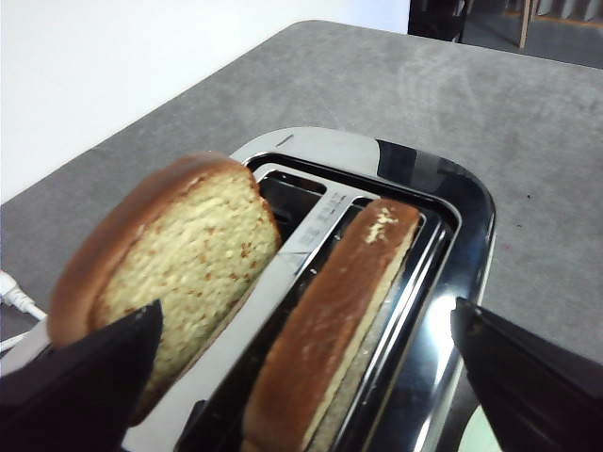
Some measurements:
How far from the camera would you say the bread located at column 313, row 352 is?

around 0.117 meters

